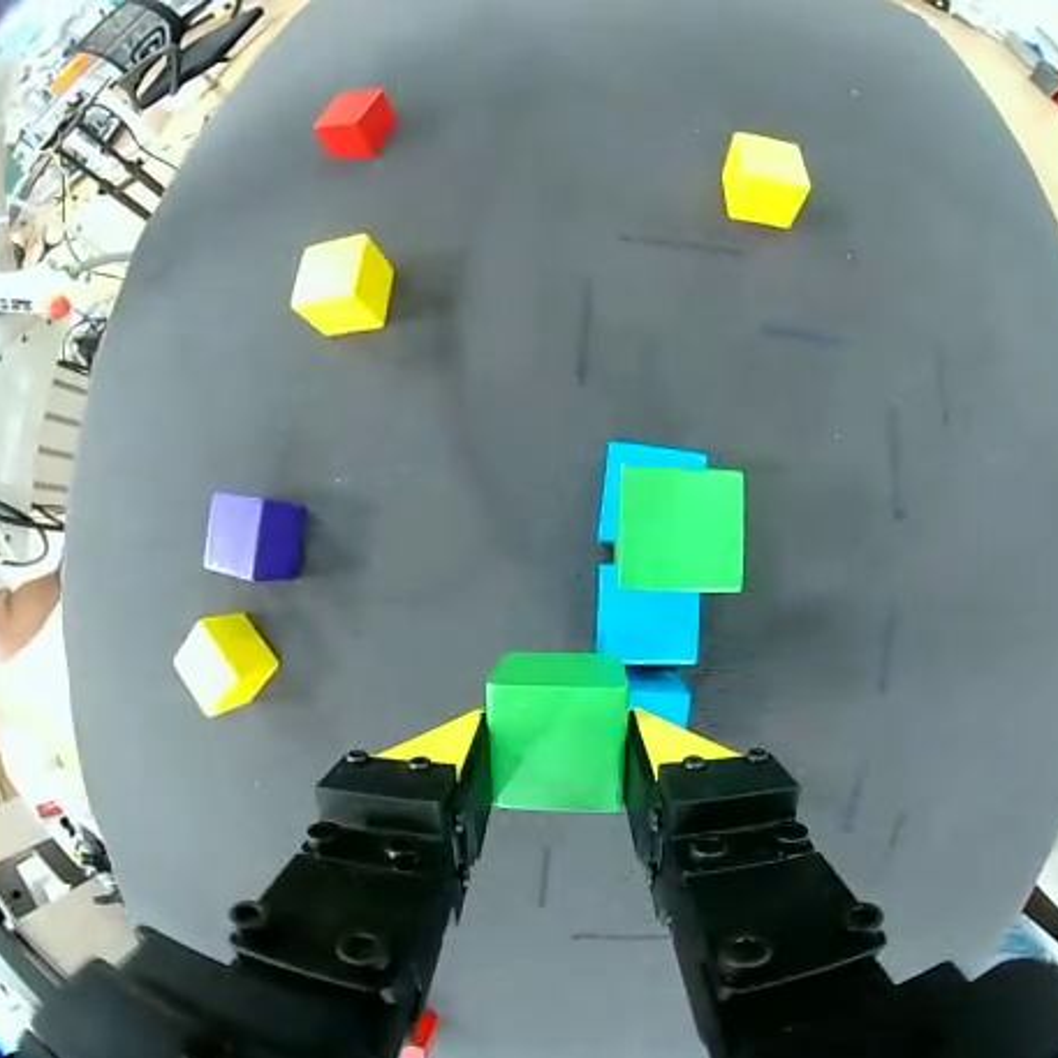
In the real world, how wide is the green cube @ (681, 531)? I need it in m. About 0.03 m.
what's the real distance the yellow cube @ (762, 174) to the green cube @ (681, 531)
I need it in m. Roughly 0.16 m in a straight line.
